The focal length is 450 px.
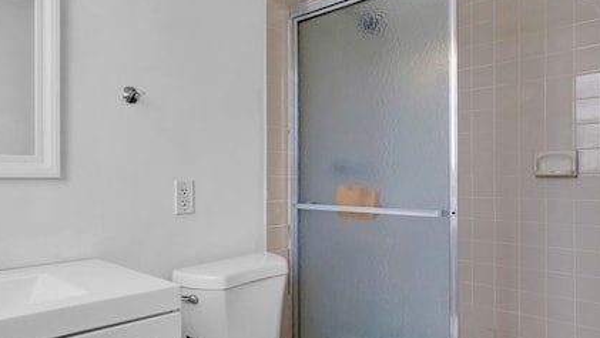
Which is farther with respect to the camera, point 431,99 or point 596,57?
point 596,57

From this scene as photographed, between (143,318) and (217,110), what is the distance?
0.98 m

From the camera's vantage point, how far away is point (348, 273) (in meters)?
1.87

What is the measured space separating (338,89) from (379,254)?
70 cm

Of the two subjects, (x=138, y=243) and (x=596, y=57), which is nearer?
(x=138, y=243)

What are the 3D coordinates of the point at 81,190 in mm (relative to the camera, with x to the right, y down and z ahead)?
(-673, 66, 1338)

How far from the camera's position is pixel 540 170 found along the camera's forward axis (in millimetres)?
2248

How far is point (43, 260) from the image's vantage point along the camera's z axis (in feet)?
4.10

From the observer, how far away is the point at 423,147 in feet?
5.33

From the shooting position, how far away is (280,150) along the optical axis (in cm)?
203

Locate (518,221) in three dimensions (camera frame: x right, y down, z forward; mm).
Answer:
(1075, 263, 2340)

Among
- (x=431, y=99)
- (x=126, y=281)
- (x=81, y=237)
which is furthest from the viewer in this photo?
(x=431, y=99)

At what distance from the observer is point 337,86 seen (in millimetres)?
1926

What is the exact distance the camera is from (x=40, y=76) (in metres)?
1.25

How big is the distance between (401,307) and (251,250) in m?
0.63

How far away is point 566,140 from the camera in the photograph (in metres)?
2.20

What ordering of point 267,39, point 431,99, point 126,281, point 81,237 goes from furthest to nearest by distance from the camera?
point 267,39
point 431,99
point 81,237
point 126,281

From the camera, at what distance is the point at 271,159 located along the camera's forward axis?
1.99 meters

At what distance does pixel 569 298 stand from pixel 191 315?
1772 millimetres

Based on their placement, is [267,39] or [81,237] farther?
[267,39]

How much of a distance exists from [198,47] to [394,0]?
0.76 m

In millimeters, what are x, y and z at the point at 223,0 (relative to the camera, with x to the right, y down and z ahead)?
(-311, -672, 1788)

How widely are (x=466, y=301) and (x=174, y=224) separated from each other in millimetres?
1700
